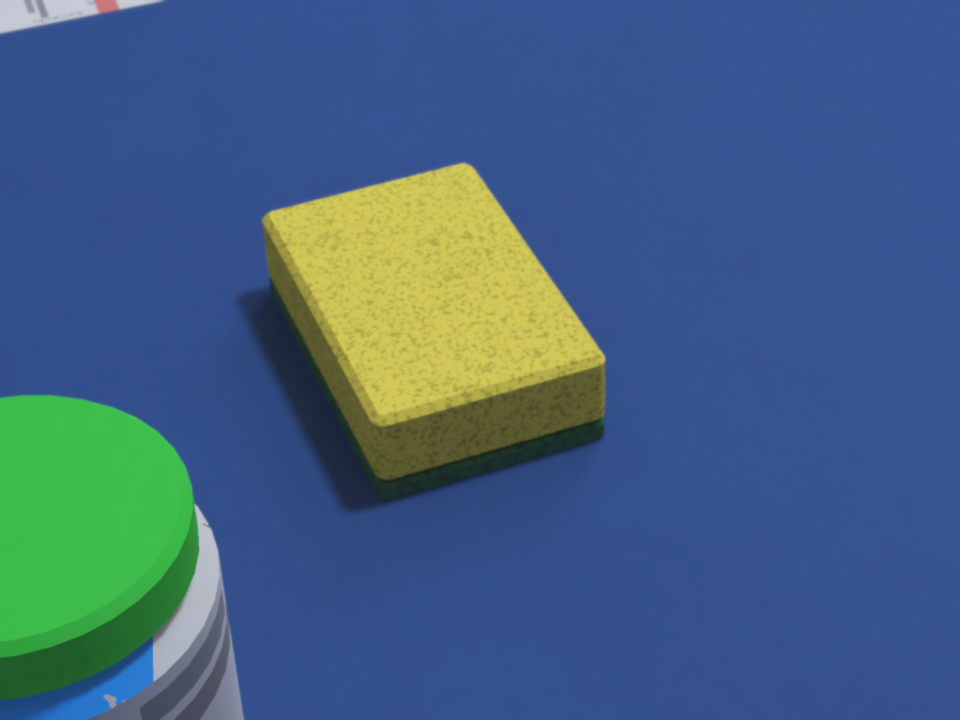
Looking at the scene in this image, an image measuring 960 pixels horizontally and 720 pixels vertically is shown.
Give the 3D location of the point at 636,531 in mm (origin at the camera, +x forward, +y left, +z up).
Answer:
(555, -40, -43)

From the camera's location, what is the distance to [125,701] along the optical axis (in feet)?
1.331

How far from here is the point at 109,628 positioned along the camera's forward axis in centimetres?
39.8

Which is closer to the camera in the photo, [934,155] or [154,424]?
[154,424]

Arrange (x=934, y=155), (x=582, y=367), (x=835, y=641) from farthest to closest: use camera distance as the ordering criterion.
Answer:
(x=934, y=155)
(x=582, y=367)
(x=835, y=641)

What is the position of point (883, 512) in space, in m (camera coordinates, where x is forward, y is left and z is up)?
(0.558, -0.102, -0.039)

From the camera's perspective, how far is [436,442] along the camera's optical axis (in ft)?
1.836

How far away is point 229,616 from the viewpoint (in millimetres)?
537

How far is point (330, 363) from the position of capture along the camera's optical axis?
1.902 ft

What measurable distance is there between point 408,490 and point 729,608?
3.52 inches

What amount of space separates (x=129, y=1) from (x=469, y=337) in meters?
0.254

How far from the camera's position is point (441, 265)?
59.6 centimetres

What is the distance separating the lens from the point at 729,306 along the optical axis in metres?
0.624

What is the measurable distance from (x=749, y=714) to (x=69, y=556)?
17.8cm

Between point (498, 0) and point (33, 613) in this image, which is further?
point (498, 0)

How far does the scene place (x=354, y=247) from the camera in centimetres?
60.3

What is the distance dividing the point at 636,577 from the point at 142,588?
0.174m
